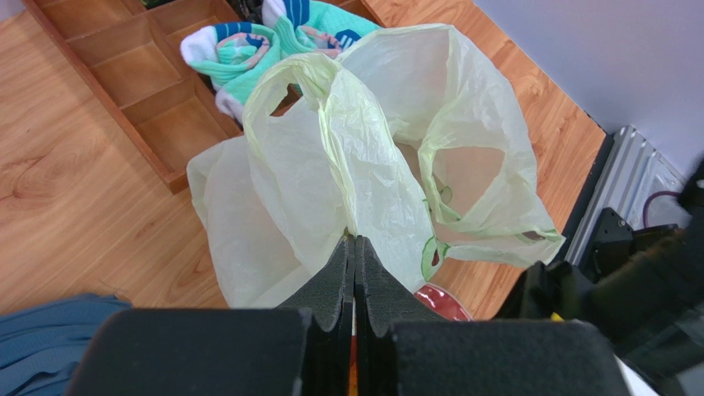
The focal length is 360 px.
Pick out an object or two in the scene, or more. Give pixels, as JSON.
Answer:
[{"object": "plastic bag", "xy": [389, 165]}]

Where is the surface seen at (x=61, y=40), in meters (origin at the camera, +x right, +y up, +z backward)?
(-0.291, 0.159, -0.348)

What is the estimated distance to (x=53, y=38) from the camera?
349mm

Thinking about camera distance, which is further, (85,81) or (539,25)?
(539,25)

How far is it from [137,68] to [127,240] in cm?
19.8

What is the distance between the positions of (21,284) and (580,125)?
821 mm

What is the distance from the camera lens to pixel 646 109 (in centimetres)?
66.2

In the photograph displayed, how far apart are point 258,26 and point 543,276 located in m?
0.36

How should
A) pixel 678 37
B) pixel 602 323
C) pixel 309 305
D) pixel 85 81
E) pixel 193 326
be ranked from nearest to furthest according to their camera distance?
pixel 193 326, pixel 309 305, pixel 602 323, pixel 85 81, pixel 678 37

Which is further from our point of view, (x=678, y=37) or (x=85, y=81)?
(x=678, y=37)

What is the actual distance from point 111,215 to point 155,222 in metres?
0.04

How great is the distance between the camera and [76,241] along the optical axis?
34.9 centimetres

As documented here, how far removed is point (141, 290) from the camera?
0.36 metres

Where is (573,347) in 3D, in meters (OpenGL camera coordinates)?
(0.020, -0.013, -0.032)

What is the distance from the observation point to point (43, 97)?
37.1cm

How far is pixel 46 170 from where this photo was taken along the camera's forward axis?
0.35 m

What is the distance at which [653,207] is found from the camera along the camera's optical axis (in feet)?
2.16

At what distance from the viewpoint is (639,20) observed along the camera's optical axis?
1.846 ft
